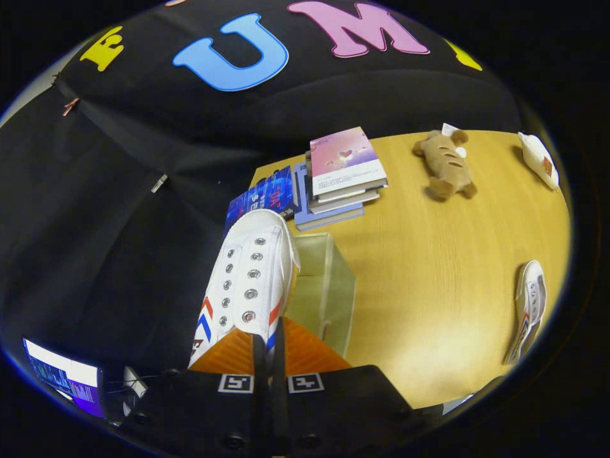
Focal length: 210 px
Question: Camera-to-wooden table seen at 430,267 range (inches)? Number only.
Answer: 12.7

Question: Verify: the spot at pixel 264,96 has smaller depth from the camera than the spot at pixel 393,206. (Y/N)
Answer: N

Question: which one is more distant the spot at pixel 347,339 or the spot at pixel 370,111
Answer: spot at pixel 370,111

Question: From where this photo was taken, how far away is the spot at pixel 275,164 (inches)? Number only.
Answer: 28.2

